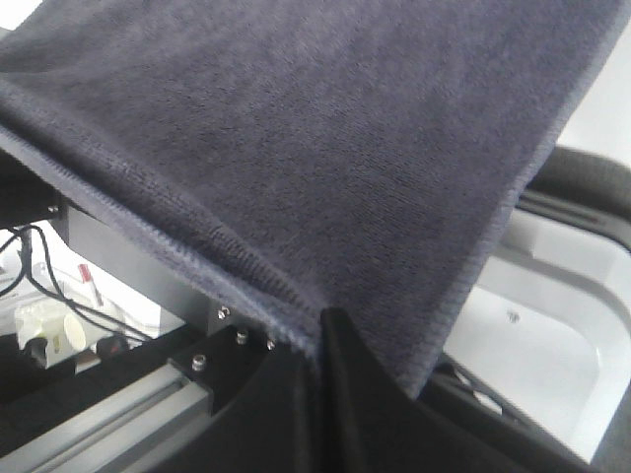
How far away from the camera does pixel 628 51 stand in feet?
0.780

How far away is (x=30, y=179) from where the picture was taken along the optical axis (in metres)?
0.532

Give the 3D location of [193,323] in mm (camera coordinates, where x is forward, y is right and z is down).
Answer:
(473, -116, 100)

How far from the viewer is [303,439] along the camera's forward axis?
69 millimetres

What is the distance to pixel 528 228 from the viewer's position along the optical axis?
19.94 inches

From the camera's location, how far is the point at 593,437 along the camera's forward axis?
0.471 m

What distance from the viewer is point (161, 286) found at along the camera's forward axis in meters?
0.492

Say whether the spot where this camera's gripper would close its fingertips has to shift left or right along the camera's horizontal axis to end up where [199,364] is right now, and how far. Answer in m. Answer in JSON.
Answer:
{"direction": "left", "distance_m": 0.078}

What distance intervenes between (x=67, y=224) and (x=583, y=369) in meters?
0.551

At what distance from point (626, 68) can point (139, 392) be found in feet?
1.075

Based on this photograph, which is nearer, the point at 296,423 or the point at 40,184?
the point at 296,423

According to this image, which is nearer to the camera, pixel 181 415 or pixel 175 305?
pixel 181 415

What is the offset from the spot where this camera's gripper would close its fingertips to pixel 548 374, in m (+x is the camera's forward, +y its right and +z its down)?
(0.353, 0.221, 0.117)

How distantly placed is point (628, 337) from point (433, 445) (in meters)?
0.475

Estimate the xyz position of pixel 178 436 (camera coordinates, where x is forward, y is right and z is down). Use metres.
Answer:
(0.309, -0.085, 0.134)

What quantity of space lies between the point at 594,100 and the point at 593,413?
0.345 metres

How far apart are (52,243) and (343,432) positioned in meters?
0.639

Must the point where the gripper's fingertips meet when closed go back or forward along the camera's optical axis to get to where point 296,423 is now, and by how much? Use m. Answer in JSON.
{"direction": "back", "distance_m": 0.048}

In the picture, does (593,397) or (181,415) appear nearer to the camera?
(181,415)

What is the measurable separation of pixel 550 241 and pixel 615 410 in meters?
0.165

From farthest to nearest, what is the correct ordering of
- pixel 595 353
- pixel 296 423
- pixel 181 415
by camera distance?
pixel 595 353 → pixel 181 415 → pixel 296 423

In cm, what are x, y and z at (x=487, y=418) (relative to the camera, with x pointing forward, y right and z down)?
(34.4, 11.9, 13.8)

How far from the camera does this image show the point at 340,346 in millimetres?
97

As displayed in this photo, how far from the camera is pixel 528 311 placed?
1.531 ft

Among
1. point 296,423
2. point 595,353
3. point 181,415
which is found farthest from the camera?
point 595,353

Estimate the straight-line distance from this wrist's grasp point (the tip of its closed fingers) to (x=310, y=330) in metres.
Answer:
0.017

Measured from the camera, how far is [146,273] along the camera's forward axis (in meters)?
0.501
